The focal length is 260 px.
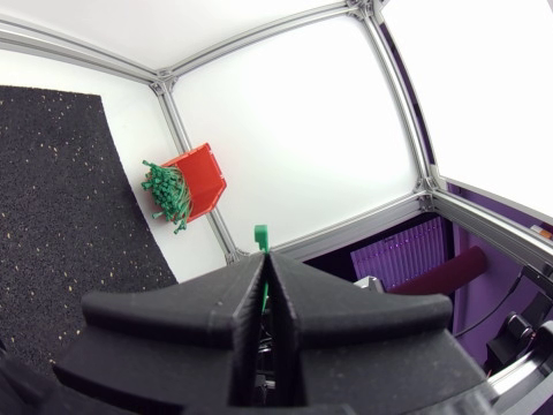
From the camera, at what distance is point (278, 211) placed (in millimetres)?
896

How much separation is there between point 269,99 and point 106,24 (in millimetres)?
548

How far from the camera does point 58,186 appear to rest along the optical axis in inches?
11.07

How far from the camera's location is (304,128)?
2.680ft

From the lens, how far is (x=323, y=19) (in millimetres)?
697

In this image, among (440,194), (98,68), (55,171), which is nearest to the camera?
(55,171)

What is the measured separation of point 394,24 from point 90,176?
0.877 metres

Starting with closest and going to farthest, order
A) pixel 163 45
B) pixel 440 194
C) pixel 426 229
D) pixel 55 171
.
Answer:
pixel 55 171 < pixel 163 45 < pixel 440 194 < pixel 426 229

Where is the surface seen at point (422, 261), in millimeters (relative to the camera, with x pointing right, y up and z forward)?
(1786, -682, 2811)

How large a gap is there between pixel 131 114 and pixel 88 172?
284 millimetres

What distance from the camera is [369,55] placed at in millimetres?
737

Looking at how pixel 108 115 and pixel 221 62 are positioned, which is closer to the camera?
pixel 108 115

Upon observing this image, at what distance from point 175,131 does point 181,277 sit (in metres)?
0.487

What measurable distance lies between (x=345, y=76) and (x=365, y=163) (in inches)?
11.81

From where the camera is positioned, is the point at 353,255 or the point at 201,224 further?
the point at 353,255

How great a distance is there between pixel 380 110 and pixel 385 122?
1.81 inches

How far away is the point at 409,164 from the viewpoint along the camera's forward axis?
84.3 centimetres

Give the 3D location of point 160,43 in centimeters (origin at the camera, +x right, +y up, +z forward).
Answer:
(-31.1, 43.9, 55.2)

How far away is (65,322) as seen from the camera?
222 mm

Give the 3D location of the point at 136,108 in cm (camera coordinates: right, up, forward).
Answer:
(-37.9, 26.2, 59.8)

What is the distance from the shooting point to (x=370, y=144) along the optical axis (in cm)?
82.6

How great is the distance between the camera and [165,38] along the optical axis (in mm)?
542
